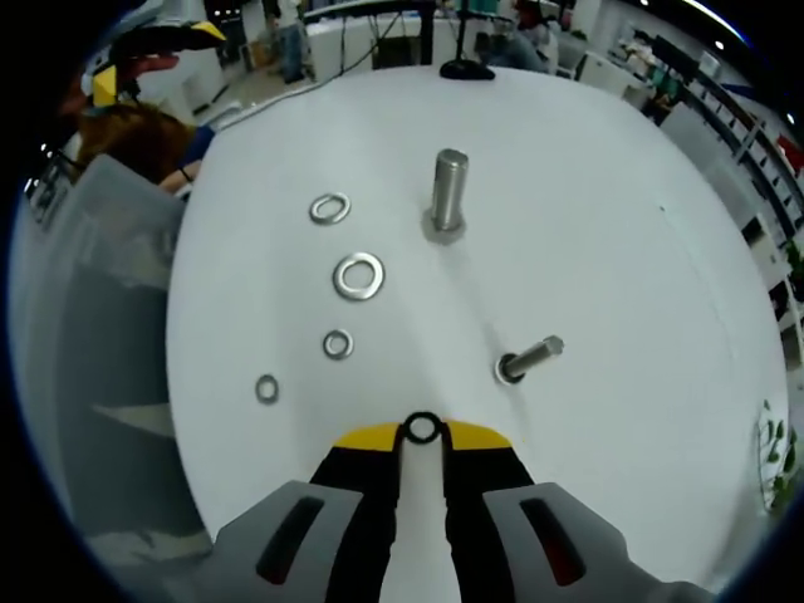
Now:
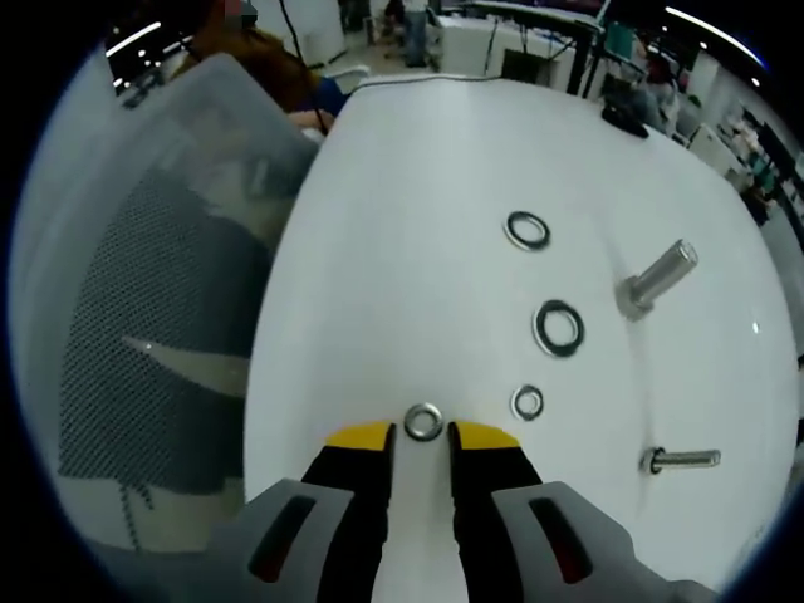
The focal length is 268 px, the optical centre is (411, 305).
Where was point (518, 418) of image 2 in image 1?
[338, 358]
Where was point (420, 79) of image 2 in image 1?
[269, 105]
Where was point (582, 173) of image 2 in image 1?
[399, 137]
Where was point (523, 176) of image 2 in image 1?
[336, 163]
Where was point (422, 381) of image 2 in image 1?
[264, 349]
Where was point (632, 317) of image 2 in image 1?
[448, 241]
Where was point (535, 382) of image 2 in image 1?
[347, 325]
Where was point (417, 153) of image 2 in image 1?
[254, 180]
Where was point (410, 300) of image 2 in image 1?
[249, 296]
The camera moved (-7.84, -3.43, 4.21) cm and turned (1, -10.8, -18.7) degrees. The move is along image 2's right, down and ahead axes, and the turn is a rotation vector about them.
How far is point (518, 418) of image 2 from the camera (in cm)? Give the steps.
Same point in image 1: (338, 358)
Lens distortion: too large to triangulate
Depth by eye ~ 12.1 cm
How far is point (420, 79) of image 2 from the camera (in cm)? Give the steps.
Same point in image 1: (269, 105)
Lens distortion: too large to triangulate
Depth by eye ~ 31.5 cm
